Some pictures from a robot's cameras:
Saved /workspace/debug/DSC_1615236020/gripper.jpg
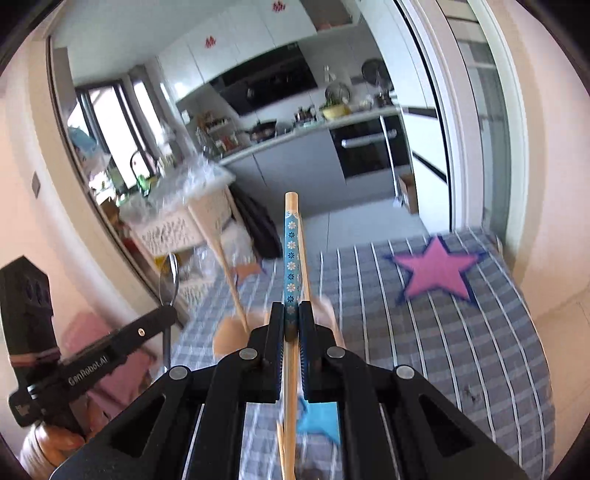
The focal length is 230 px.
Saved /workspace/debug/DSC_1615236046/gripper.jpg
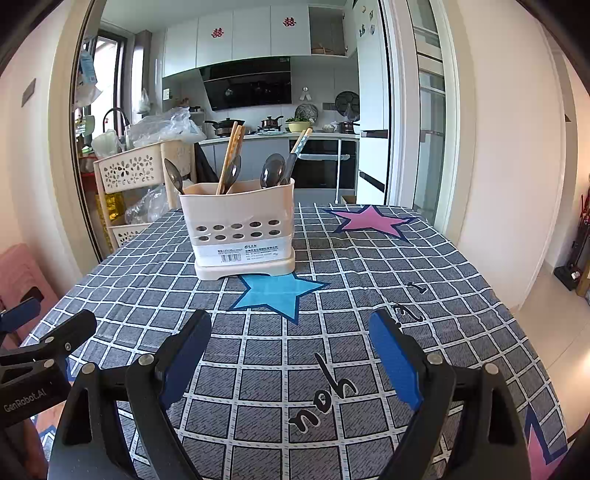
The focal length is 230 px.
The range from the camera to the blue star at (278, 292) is one foot.
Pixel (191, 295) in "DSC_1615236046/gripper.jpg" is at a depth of one foot.
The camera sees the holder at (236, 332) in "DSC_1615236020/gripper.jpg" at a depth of one foot.
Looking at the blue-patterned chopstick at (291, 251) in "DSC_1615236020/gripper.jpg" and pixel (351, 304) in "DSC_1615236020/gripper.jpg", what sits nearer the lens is the blue-patterned chopstick at (291, 251) in "DSC_1615236020/gripper.jpg".
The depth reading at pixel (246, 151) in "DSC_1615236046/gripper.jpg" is six feet.
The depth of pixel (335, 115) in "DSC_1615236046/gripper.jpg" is seven feet.
